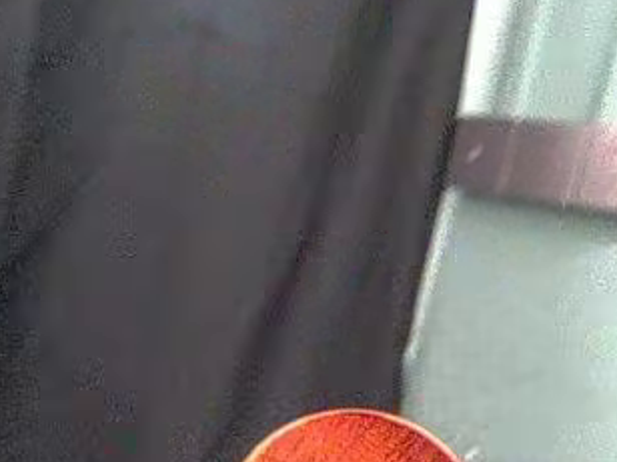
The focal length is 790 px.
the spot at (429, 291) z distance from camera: 97.0 centimeters
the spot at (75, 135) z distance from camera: 78.9 centimeters
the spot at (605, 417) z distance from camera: 78.2 centimeters
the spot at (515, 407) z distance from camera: 86.1 centimeters
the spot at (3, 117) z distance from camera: 74.5 centimeters
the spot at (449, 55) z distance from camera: 94.1 centimeters
